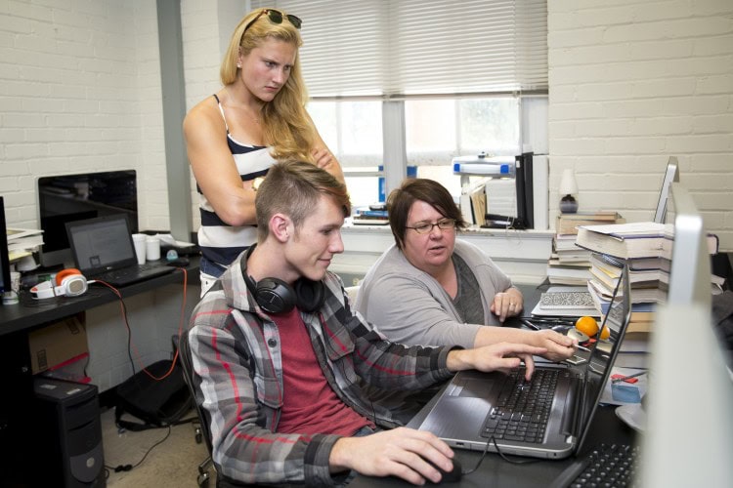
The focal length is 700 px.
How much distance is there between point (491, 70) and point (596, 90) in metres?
0.67

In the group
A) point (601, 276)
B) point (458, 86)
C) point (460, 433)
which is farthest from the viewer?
point (458, 86)

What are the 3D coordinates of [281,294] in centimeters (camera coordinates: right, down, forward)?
(-18, 11, 149)

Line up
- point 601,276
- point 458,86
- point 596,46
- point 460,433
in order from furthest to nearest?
1. point 458,86
2. point 596,46
3. point 601,276
4. point 460,433

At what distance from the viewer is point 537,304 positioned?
2414 mm

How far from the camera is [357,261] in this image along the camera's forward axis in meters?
3.98

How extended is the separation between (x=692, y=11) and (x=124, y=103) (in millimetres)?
2923

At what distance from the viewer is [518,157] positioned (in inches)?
132

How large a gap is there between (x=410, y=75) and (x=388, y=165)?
54 centimetres

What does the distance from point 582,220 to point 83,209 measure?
240 cm

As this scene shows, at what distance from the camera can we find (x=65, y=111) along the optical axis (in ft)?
11.6

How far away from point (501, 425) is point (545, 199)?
219cm

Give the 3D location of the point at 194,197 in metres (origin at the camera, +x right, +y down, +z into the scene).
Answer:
(-1.00, -0.27, 4.07)

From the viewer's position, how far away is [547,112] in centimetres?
360

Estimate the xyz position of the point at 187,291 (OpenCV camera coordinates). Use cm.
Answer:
(-105, 28, 410)

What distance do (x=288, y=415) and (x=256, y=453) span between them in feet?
0.89

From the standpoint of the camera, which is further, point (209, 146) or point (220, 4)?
point (220, 4)

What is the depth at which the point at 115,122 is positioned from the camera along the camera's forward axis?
3.88m

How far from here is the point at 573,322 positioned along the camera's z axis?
216 centimetres

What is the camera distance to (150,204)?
4.13 meters

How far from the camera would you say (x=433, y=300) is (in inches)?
81.1

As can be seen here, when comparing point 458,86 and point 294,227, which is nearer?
point 294,227
